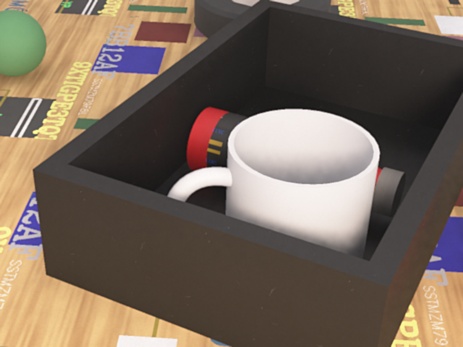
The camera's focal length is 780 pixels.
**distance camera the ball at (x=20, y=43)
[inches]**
25.5

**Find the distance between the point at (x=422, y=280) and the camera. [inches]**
18.6

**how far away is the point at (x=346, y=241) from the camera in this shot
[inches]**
16.7

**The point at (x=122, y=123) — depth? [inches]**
18.6

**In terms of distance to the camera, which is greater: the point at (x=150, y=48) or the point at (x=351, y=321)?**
point at (x=150, y=48)

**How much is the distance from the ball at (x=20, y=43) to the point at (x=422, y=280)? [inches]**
15.0

